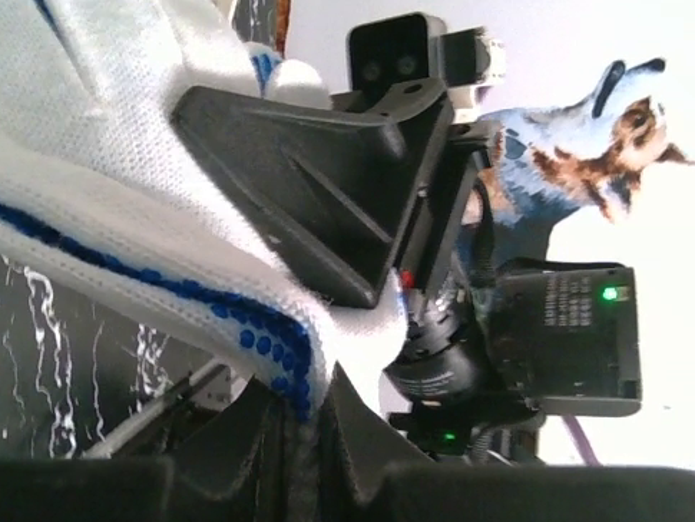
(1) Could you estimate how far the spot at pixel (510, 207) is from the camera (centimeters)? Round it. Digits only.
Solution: 68
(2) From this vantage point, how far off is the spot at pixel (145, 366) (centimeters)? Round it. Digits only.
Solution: 44
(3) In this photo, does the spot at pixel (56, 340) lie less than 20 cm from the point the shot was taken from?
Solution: no
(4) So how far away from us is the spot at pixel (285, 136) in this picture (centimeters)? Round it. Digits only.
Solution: 16
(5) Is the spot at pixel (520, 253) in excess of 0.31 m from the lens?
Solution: yes
